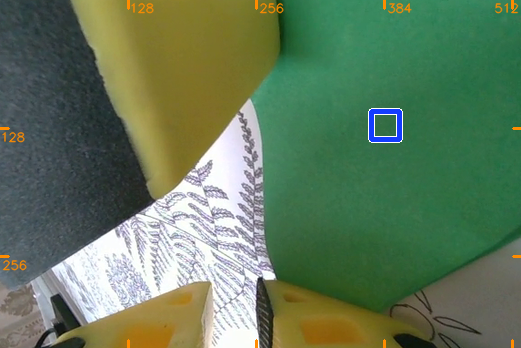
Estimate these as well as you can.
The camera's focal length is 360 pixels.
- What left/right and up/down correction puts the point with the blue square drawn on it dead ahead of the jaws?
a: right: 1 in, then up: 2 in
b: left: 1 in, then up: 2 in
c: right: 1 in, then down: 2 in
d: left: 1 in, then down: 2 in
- a
